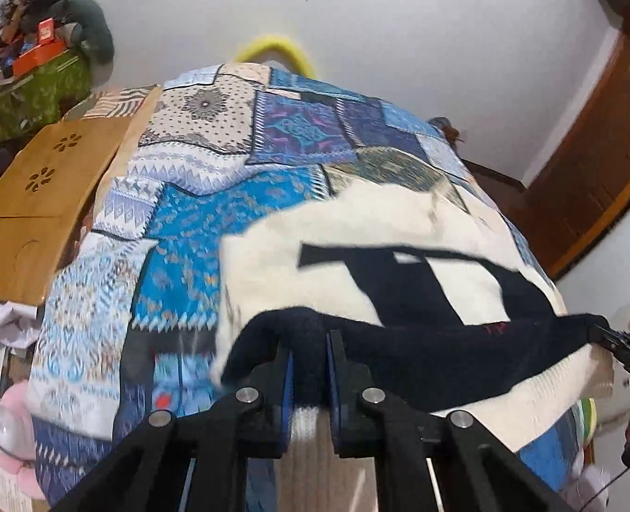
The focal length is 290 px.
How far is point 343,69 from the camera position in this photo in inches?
48.80

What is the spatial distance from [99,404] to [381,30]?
1.617 meters

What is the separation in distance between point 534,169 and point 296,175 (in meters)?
2.379

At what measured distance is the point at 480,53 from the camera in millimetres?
1112

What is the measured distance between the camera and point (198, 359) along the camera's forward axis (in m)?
0.232

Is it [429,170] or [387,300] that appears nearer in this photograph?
[387,300]

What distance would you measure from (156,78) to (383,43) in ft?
3.808

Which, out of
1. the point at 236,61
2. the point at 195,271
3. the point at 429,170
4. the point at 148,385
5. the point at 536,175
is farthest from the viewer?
the point at 536,175

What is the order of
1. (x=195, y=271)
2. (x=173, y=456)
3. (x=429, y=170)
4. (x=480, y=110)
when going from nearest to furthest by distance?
1. (x=173, y=456)
2. (x=195, y=271)
3. (x=429, y=170)
4. (x=480, y=110)

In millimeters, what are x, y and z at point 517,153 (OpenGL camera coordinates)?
(1572, 819, -1712)

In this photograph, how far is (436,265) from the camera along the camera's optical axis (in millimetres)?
292

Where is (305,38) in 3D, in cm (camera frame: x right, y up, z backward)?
(-4.3, 104.5, -108.1)

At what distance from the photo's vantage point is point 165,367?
0.224 metres

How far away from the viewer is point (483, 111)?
144.2 centimetres

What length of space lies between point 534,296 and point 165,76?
163.8cm

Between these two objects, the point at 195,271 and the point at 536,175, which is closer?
the point at 195,271

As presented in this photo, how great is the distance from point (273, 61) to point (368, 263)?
131.9 centimetres

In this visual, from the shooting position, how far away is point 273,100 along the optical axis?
568 millimetres

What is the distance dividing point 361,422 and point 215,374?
18.7cm

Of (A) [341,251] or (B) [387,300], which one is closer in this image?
(B) [387,300]

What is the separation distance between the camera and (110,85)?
3.370ft

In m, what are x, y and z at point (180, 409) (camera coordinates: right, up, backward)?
(-0.116, -0.131, -0.201)

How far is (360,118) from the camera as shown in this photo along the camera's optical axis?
2.084ft
